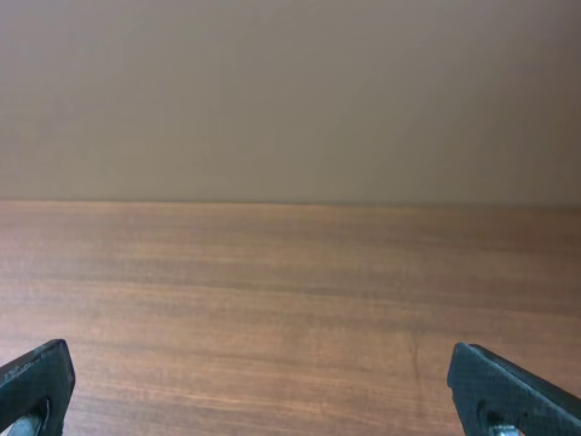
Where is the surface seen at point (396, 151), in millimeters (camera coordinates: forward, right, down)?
(579, 153, -96)

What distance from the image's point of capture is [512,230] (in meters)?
0.533

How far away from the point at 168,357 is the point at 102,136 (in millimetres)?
416

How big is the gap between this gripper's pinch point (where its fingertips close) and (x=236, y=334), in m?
0.284

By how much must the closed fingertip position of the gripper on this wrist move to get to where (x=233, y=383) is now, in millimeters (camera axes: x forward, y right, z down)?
(221, -42, 99)

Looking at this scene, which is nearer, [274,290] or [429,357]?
[429,357]

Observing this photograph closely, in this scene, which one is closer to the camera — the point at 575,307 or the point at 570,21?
the point at 575,307

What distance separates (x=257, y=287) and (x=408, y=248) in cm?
20.0

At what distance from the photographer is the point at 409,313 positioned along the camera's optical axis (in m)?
0.390

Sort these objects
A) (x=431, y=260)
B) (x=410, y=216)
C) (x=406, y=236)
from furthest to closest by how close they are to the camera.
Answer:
(x=410, y=216), (x=406, y=236), (x=431, y=260)

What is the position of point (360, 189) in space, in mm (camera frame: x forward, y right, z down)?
(613, 107, -44)

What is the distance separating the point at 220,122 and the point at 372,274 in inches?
12.33

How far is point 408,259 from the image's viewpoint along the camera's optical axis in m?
0.477

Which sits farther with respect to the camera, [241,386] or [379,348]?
[379,348]

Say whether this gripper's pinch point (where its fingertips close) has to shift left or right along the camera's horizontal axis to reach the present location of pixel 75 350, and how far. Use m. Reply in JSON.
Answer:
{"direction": "left", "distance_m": 0.193}

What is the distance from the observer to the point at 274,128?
57.9 centimetres

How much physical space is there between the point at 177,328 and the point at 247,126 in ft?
1.054

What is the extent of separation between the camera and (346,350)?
1.136ft

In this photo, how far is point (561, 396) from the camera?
6.9 cm

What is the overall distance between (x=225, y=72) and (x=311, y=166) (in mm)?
185

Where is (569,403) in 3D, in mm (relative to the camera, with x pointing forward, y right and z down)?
(67, 46, 31)

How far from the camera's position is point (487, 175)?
584 millimetres

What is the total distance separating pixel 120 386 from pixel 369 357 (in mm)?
209

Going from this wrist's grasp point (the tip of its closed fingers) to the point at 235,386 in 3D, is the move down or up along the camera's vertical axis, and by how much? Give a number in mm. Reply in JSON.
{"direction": "down", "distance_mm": 101}

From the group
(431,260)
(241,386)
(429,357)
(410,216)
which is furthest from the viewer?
(410,216)

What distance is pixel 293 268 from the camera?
1.529 ft

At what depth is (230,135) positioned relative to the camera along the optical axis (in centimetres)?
58.9
